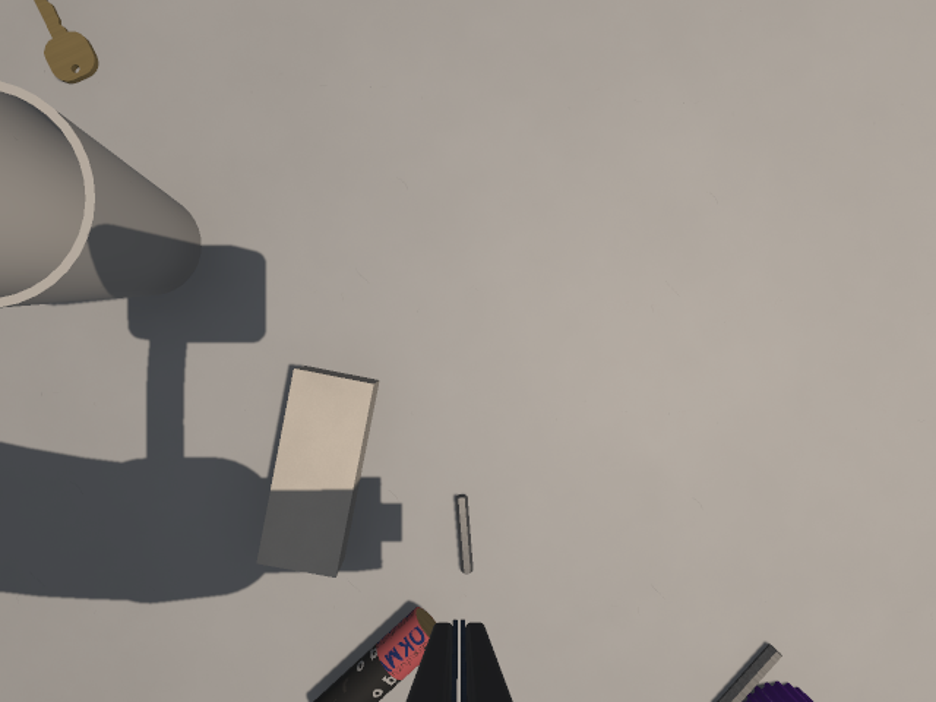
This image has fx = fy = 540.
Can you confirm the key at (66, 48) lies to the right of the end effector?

No

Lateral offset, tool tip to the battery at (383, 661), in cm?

Roughly 3.6 cm left for the battery at (383, 661).

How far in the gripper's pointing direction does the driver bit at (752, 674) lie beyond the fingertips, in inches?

Something like 4.2 in.

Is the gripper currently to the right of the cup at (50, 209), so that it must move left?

Yes

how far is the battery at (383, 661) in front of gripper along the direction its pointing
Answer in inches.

3.6 in forward.

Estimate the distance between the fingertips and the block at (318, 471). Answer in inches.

Approximately 4.6 in.

